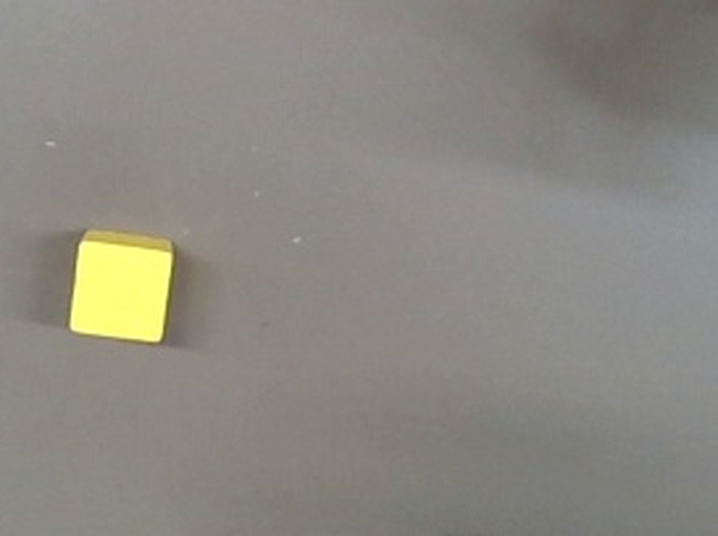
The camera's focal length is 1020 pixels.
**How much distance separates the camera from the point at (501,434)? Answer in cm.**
It's roughly 63.6 cm from the lens.

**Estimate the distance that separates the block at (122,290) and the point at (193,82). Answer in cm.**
12.6 cm or so.

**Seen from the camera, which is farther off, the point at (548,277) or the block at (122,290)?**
The point at (548,277) lies farther out.

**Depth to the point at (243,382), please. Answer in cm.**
It's about 60.2 cm away.

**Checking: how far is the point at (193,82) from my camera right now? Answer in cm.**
Estimated at 56.5 cm.

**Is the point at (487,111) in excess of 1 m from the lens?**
nope

